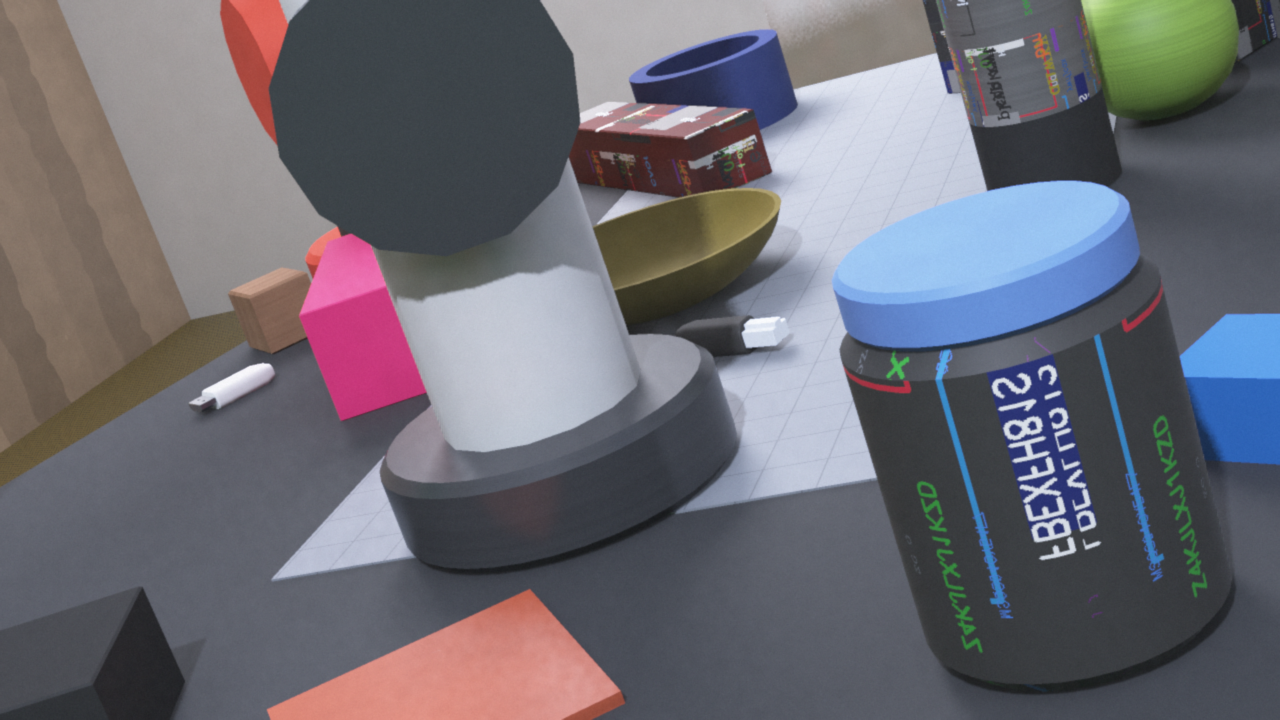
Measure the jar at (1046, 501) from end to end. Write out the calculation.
True size ≈ 12.5 cm
Opposite edges: (970, 196), (1092, 685)
Size in the image = √((1092 - 970)² + (685 - 196)²) = 504 px
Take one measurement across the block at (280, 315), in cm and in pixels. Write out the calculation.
True size ≈ 4.1 cm
Opposite edges: (264, 275), (292, 344)
Size in the image = √((292 - 264)² + (344 - 275)²) = 74 px
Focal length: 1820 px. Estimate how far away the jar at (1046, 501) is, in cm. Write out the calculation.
Distance from the camera = focal length × true size / size in the image = 1820 × 12.5 / 504 = 45.1 cm
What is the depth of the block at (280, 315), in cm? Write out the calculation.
Distance from the camera = focal length × true size / size in the image = 1820 × 4.1 / 74 = 100.8 cm
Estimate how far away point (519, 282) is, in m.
0.604
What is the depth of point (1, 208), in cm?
439.6
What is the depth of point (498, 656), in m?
0.549
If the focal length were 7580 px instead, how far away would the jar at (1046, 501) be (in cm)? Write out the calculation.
Distance from the camera = focal length × true size / size in the image = 7580 × 12.5 / 504 = 188.0 cm
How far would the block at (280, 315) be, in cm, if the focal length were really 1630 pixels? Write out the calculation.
Distance from the camera = focal length × true size / size in the image = 1630 × 4.1 / 74 = 90.3 cm
